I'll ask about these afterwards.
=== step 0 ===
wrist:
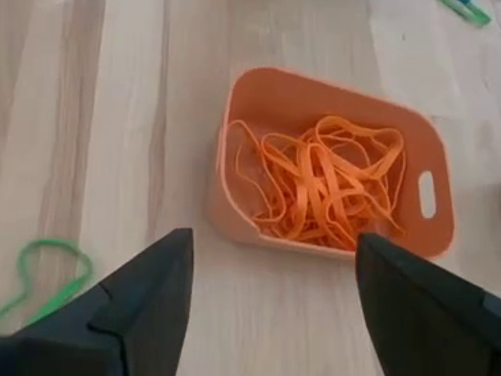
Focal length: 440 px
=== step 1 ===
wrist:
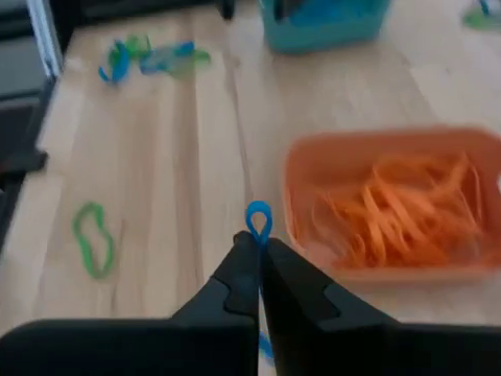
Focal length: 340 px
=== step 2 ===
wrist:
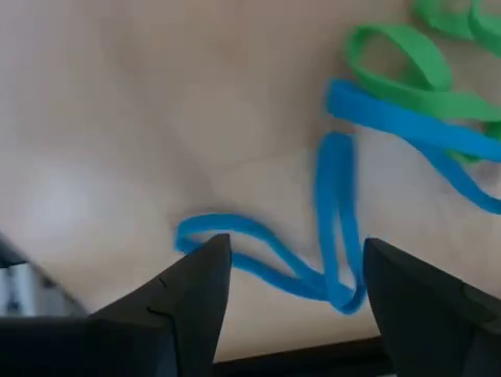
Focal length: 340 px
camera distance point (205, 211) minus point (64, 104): 23 mm
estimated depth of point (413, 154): 105 mm
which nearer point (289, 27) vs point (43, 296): Point (289, 27)
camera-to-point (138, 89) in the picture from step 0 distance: 294 mm
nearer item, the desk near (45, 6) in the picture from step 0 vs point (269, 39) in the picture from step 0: The desk near (45, 6) in the picture from step 0
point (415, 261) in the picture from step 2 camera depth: 83 mm
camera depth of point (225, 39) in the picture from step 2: 87 mm
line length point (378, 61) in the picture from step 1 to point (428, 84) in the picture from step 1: 61 mm
